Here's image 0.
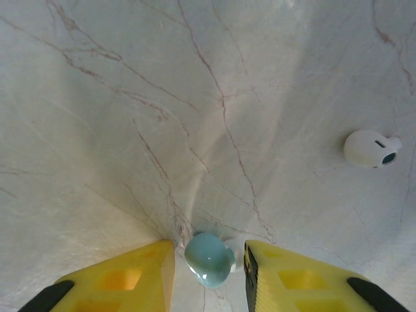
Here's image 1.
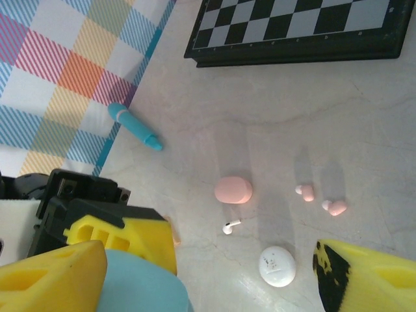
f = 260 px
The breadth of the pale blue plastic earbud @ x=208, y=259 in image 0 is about two centimetres.
